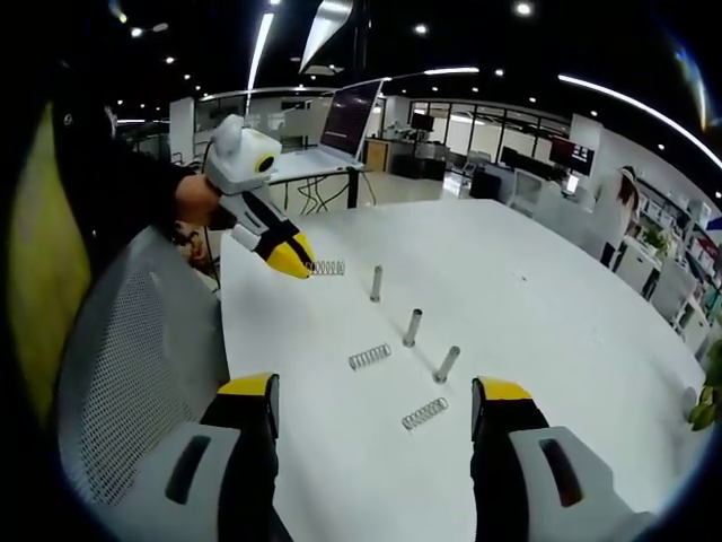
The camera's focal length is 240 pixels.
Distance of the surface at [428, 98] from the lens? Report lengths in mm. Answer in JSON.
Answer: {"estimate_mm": 4969}
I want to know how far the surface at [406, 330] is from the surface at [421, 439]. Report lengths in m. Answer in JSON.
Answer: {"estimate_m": 0.158}
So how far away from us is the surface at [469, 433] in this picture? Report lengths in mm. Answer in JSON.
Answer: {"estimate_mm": 203}
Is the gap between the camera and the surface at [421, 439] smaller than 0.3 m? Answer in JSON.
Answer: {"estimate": true}
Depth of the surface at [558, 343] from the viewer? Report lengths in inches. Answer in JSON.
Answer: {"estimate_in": 12.3}
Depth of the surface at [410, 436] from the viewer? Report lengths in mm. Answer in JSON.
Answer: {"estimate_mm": 203}
